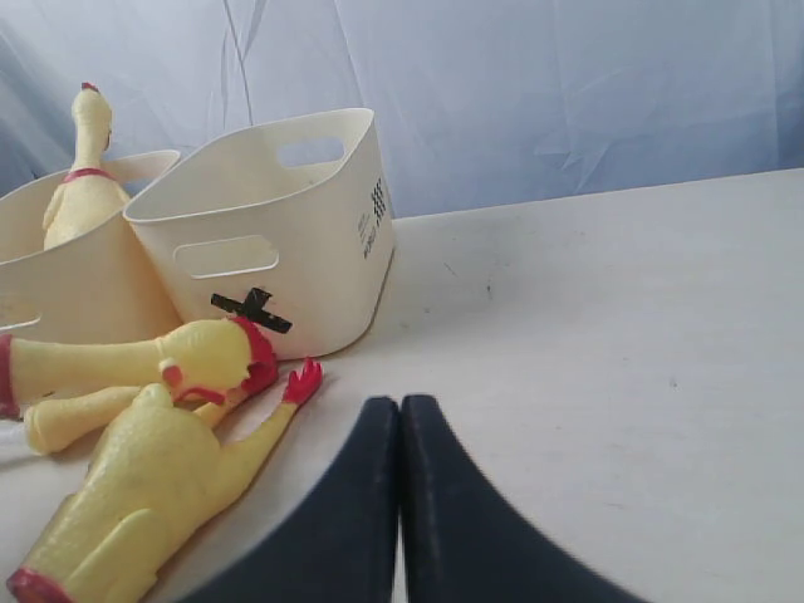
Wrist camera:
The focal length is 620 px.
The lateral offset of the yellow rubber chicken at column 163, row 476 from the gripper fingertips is 13 centimeters to the left.
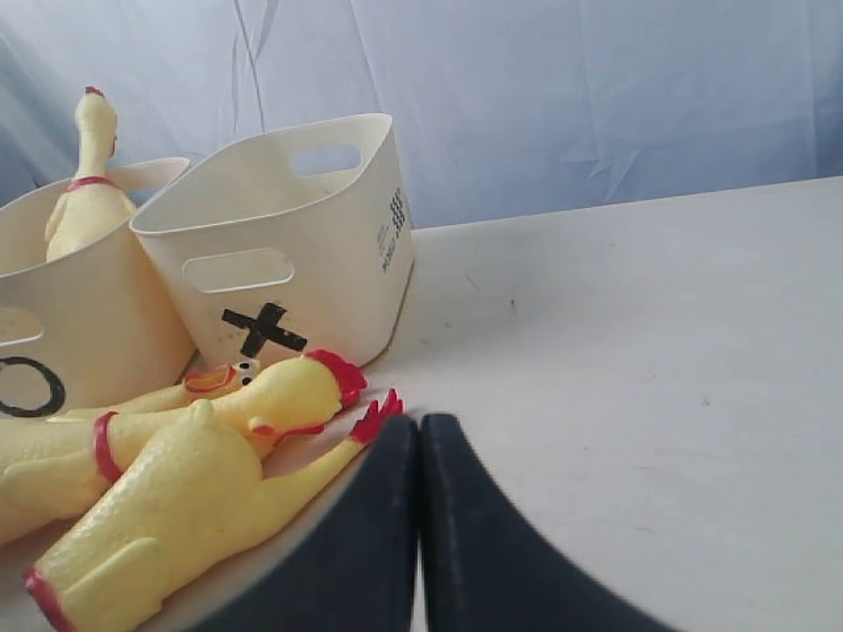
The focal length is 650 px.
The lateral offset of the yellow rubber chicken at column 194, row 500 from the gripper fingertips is 12 centimeters to the left.
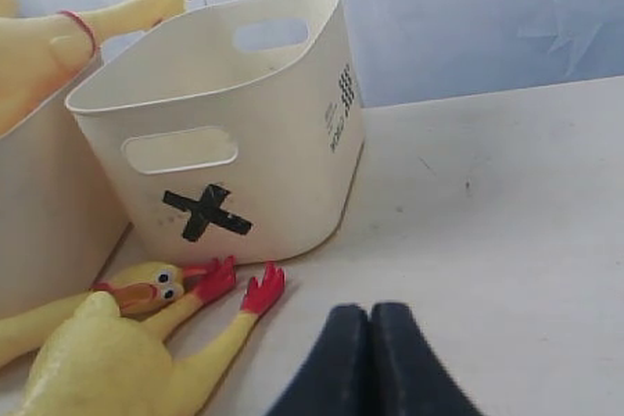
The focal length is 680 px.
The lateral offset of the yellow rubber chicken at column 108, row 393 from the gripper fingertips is 13 centimeters to the left.
